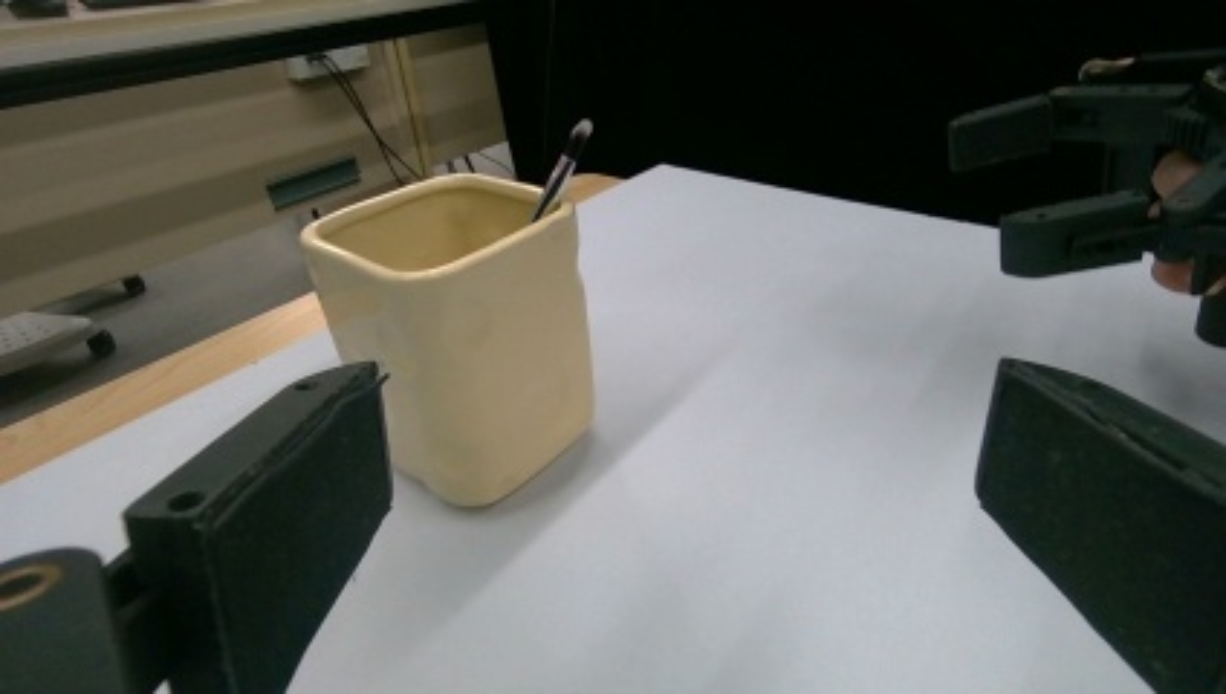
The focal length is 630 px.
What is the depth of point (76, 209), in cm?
109.4
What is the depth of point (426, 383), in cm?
21.4
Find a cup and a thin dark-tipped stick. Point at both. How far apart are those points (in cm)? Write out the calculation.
Cup: at (455, 333), depth ≈ 20.4 cm
Thin dark-tipped stick: at (562, 166), depth ≈ 22.8 cm
Offset across the image ≈ 7.0 cm
Depth offset = 22.8 − 20.4 = 2.4 cm
Straight-line distance = √(offset across the image² + depth offset²) = √(7.0² + 2.4²) = 7.4 cm
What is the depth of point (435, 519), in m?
0.254
